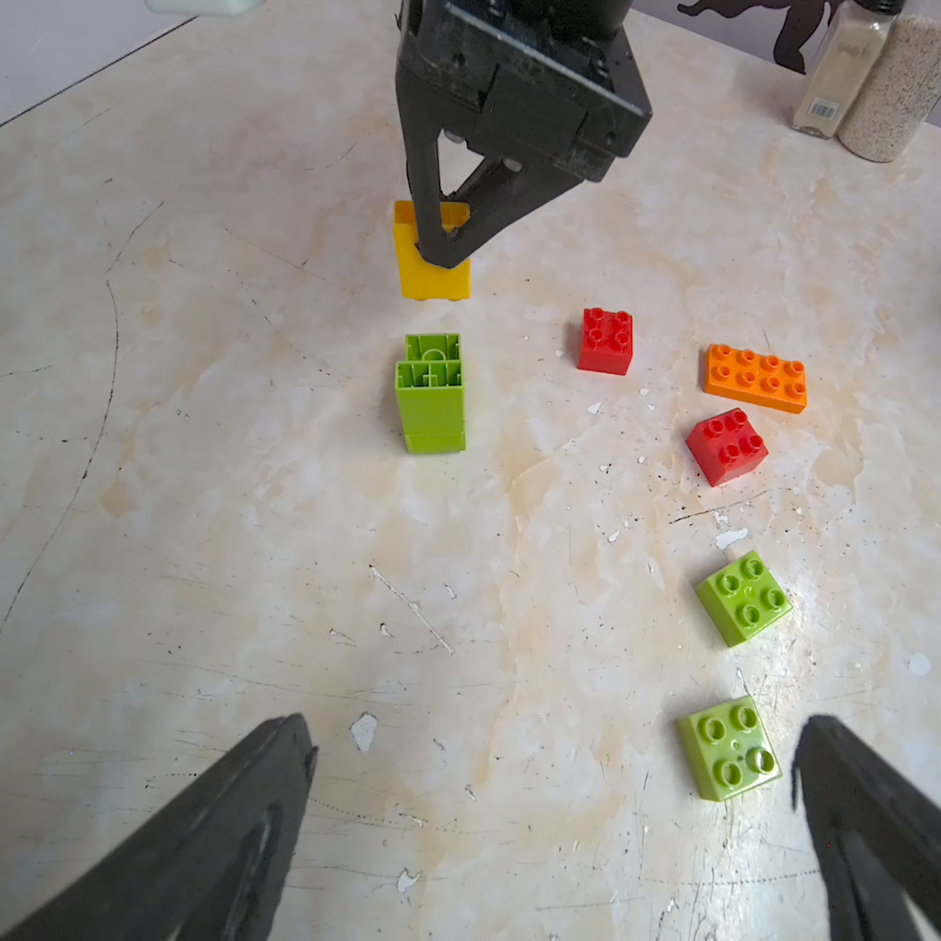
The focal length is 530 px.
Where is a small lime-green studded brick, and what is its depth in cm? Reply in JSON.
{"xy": [733, 759], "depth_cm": 22.4}
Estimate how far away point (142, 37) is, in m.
0.471
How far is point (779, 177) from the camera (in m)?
0.455
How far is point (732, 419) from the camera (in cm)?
30.1
